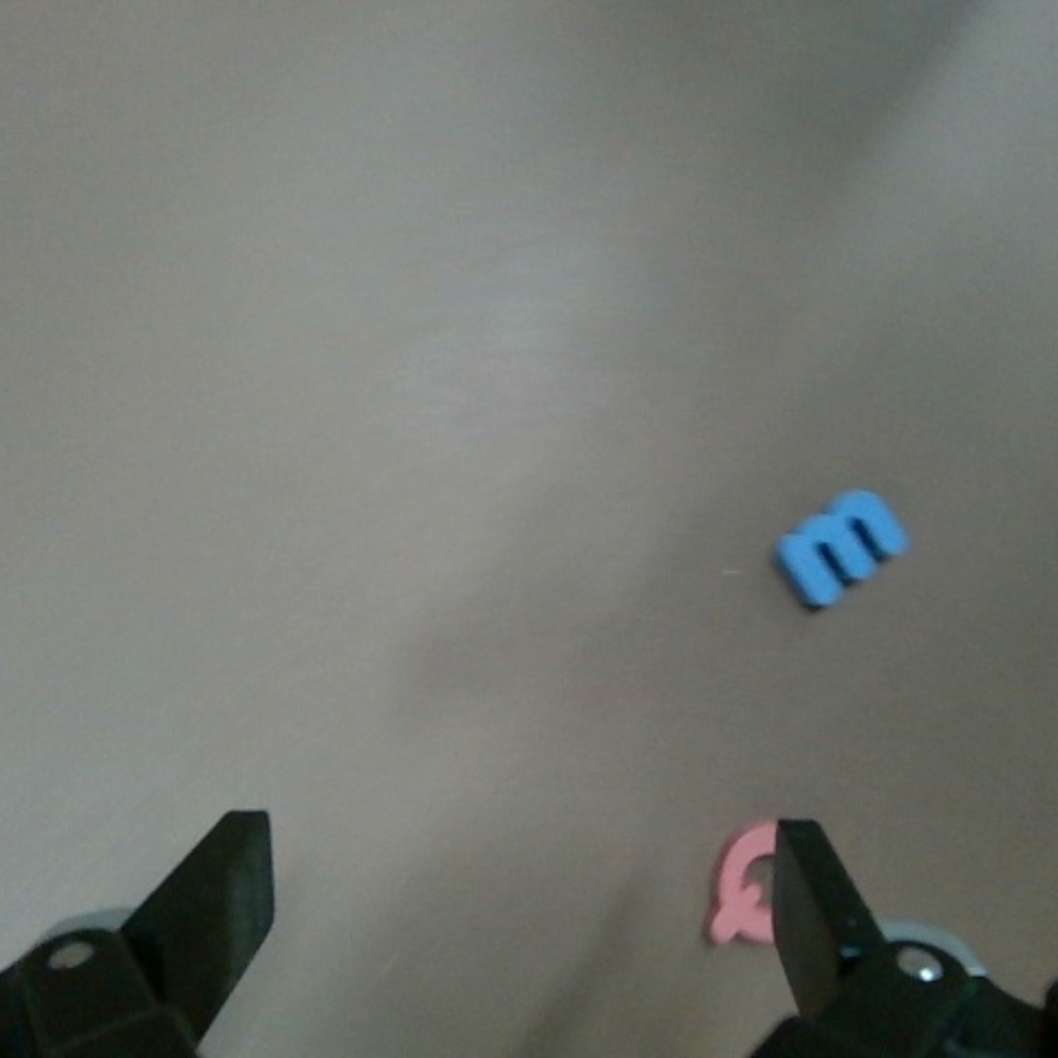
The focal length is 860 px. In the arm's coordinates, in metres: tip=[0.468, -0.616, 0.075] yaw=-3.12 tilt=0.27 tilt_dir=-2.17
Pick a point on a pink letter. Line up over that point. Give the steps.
Pink letter: pixel (746, 887)
Where the gripper would land: (498, 793)
Error right in the picture ≈ 0.070 m
Error up in the picture ≈ -0.029 m
Picture right, in the arm's axes = (cos(yaw), sin(yaw)) = (cos(-3.12), sin(-3.12)) = (-1.000, -0.022)
Picture up, in the arm's axes = (-sin(yaw), cos(yaw)) = (0.022, -1.000)
Move = error right × picture right + error up × picture up = 0.070 × (-1.000, -0.022) + (-0.029) × (0.022, -1.000) = (-0.071, 0.027) m
New position = tip + move = (0.468, -0.616) + (-0.071, 0.027) = (0.397, -0.589) m
Distance to move = √((-0.071)² + 0.027²) = 0.076 m
Lined up already (within 0.02 m)? 0.076 ≥ 0.02, so no
